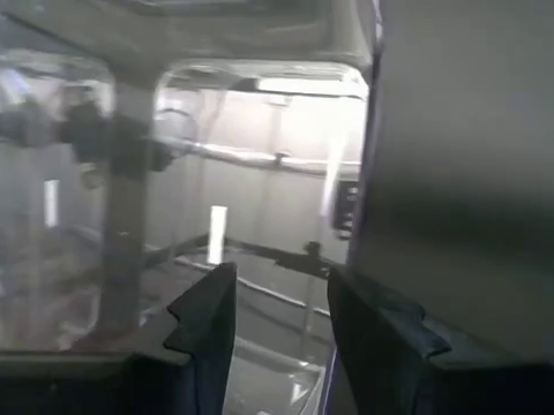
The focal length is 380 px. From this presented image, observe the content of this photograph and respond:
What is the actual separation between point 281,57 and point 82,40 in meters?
0.163

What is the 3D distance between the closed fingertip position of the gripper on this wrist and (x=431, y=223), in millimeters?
113

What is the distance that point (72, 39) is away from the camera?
0.875 feet

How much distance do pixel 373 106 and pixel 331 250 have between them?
0.082 meters

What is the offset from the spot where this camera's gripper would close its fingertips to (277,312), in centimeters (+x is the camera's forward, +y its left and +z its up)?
(11.8, 0.2, -4.7)

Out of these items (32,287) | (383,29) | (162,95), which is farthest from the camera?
(32,287)

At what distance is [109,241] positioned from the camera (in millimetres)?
273

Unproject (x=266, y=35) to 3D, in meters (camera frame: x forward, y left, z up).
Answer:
(0.211, 0.007, 0.100)

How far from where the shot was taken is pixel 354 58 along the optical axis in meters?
0.196

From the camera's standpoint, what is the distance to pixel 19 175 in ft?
0.998

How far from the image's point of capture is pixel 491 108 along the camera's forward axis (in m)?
0.178

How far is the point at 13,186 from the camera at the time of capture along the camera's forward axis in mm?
309

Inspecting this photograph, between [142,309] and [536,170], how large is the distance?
0.257 meters

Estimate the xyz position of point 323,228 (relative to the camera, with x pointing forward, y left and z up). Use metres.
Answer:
(0.212, -0.026, -0.012)

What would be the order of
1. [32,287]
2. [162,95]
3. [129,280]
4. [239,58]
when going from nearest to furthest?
[239,58]
[162,95]
[129,280]
[32,287]

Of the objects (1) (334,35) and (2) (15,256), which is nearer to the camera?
(1) (334,35)

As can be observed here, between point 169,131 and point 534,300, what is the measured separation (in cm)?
22.5

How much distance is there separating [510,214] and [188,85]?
194 millimetres

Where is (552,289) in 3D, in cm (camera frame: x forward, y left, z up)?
(17.7, -12.7, -3.8)

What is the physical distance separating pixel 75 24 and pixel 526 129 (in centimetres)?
29.9

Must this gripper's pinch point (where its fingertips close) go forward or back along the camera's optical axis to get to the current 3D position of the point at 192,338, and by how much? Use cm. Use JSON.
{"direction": "back", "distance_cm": 5.1}

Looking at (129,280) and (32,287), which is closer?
(129,280)

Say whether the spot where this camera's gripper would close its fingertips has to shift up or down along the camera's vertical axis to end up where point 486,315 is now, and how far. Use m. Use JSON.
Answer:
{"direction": "down", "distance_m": 0.034}

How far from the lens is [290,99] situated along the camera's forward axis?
8.28 inches

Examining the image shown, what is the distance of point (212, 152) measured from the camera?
23.2 centimetres

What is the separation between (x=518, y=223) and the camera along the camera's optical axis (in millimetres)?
179

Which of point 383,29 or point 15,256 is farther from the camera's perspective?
point 15,256
